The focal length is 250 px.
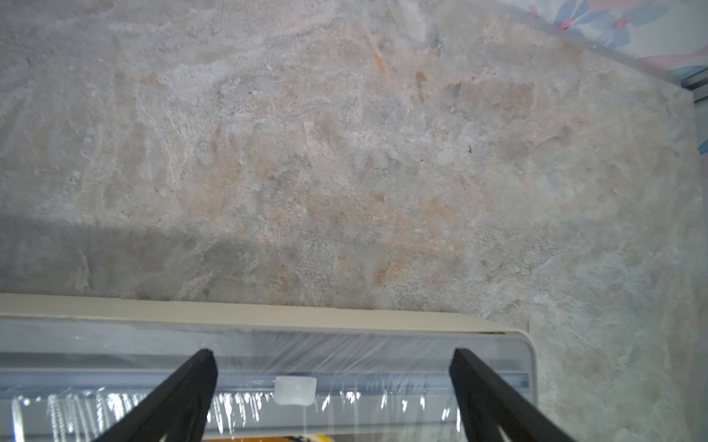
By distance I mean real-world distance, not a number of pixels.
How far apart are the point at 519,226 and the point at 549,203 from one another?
0.156ft

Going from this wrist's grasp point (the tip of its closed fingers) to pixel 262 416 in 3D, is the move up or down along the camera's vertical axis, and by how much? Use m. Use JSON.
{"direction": "down", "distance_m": 0.043}

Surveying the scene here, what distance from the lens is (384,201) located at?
0.222 metres

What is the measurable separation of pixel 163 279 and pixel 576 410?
14.56 inches

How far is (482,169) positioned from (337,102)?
0.156 m

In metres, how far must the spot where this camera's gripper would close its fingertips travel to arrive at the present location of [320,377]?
0.049

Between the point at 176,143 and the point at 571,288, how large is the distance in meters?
0.383

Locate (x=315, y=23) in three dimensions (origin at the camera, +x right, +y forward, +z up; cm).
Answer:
(-2.2, 23.6, 17.6)

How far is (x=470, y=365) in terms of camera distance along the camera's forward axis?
0.082m

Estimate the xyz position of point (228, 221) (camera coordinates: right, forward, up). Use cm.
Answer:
(-8.6, 19.3, -0.1)

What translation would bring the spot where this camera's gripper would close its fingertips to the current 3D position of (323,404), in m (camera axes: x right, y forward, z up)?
(-0.009, 0.038, -0.041)

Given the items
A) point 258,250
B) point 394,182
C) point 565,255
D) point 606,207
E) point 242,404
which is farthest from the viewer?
point 606,207

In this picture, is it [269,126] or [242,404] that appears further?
[269,126]

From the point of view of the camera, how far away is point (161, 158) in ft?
0.625

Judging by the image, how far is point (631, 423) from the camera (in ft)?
0.782

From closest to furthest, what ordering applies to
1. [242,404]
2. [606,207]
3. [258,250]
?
[242,404] → [258,250] → [606,207]

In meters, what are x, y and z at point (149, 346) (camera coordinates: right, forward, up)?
(-0.092, 0.121, -0.057)

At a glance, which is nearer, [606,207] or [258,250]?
[258,250]

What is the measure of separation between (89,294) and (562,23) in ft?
1.808

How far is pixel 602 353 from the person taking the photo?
0.799 ft

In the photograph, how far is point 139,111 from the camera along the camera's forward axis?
193mm

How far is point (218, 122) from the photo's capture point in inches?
8.01

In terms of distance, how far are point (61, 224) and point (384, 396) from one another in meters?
0.237

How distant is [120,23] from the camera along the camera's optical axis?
0.656 feet

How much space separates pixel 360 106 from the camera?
23.2cm

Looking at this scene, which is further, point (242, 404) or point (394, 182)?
point (394, 182)

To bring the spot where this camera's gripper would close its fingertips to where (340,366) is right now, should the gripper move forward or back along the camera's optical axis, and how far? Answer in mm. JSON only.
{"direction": "forward", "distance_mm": 42}
